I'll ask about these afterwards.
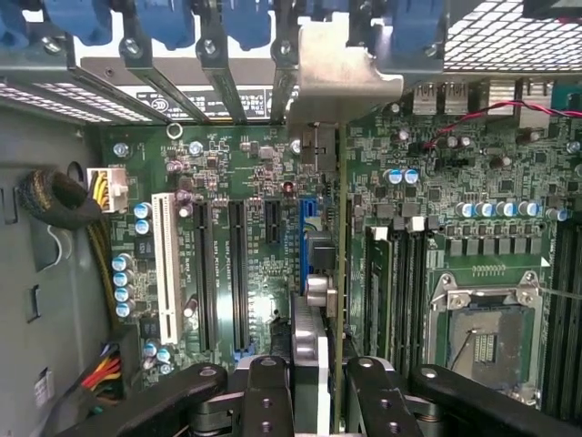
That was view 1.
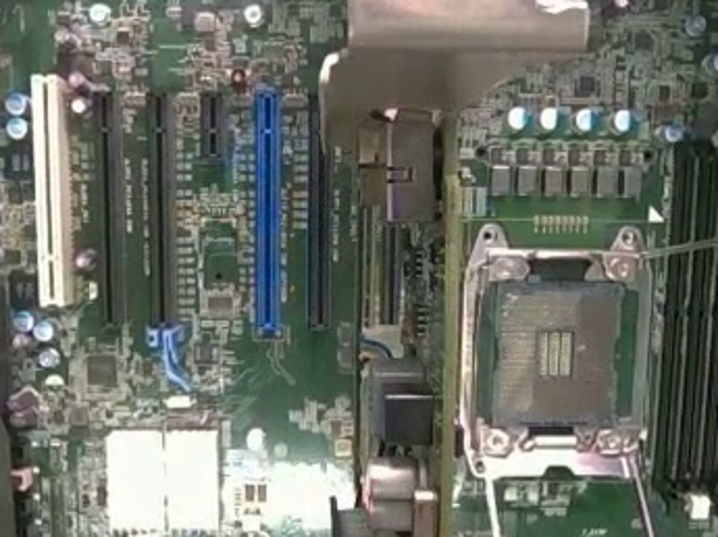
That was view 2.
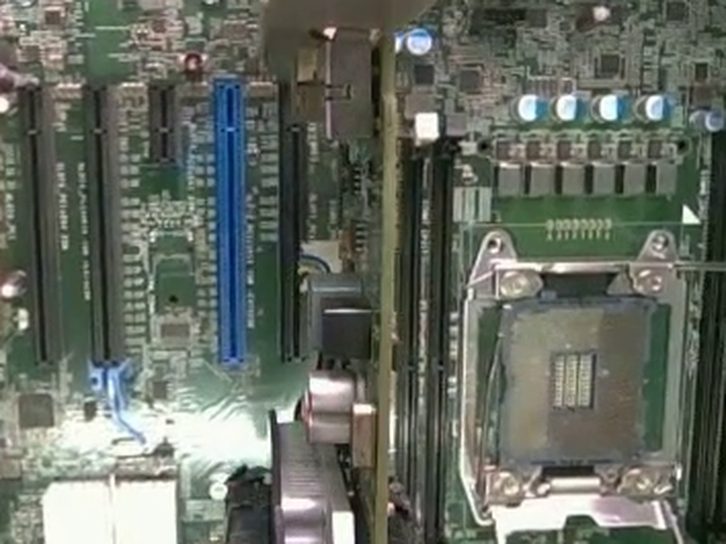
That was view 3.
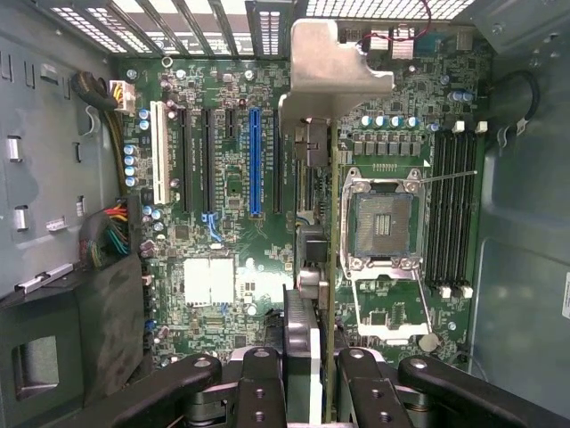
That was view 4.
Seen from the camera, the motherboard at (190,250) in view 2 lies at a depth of 0.322 m.
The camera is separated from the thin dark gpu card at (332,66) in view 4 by 0.093 m.
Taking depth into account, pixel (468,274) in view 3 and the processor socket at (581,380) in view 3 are 0.055 m apart.
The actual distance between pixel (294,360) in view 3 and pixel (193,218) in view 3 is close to 0.056 m.
